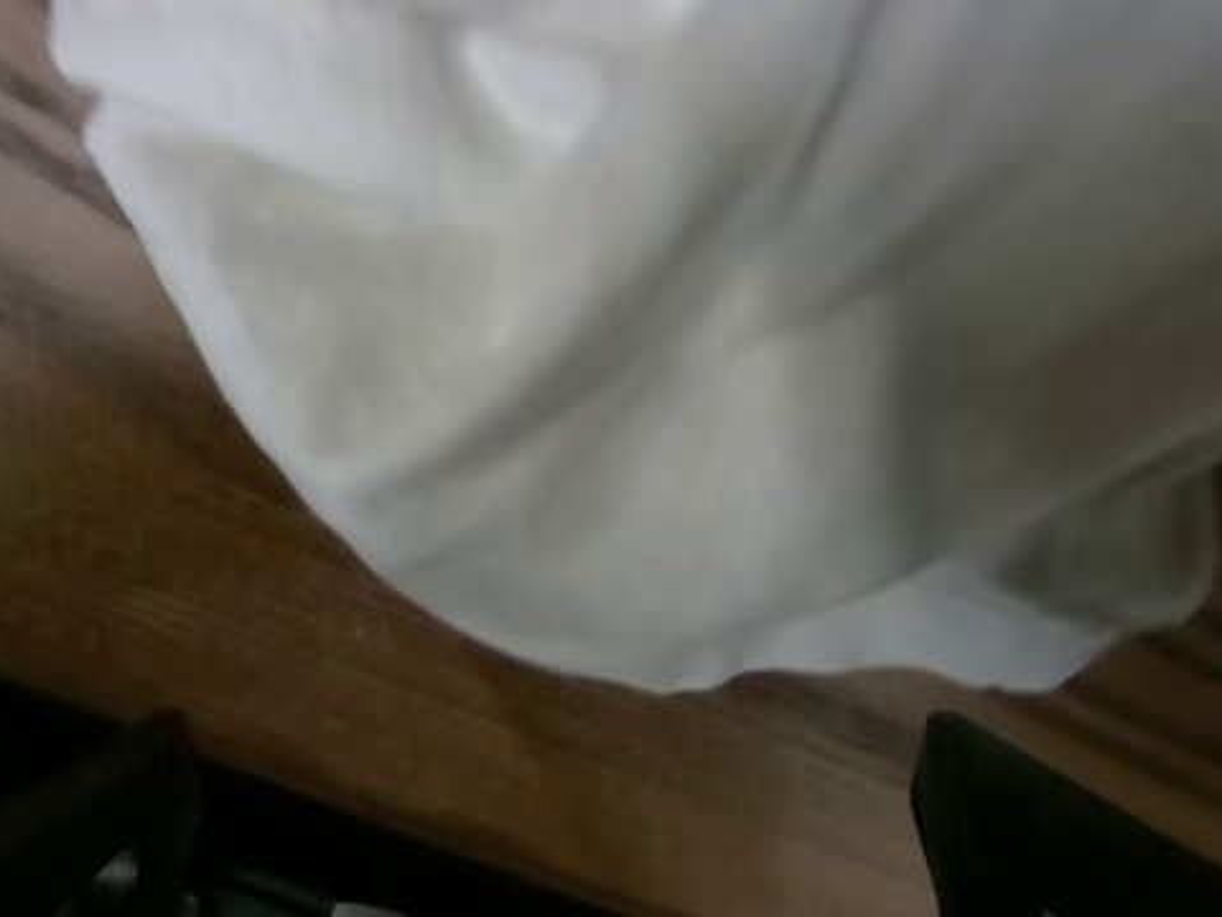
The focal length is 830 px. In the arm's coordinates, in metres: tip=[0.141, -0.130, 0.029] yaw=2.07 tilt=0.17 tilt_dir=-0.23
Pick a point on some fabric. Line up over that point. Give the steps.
Fabric: at (754, 319)
Going straight down, the gripper lands at: (586, 530)
Offset right in the picture ≈ 0.021 m
Offset up in the picture ≈ 0.040 m
Picture right, in the arm's axes = (cos(yaw), sin(yaw)) = (cos(2.07), sin(2.07)) = (-0.479, 0.878)
Picture up, in the arm's axes = (-sin(yaw), cos(yaw)) = (-0.878, -0.479)
Move = offset right · picture right + offset up · picture up = 0.021 · (-0.479, 0.878) + 0.040 · (-0.878, -0.479) = (-0.045, -0.001) m
New position = tip + move = (0.141, -0.130) + (-0.045, -0.001) = (0.096, -0.131) m
Distance to move = √((-0.045)² + (-0.001)²) = 0.045 m
Lined up before the move (within 0.02 m)? 0.045 ≥ 0.02, so no
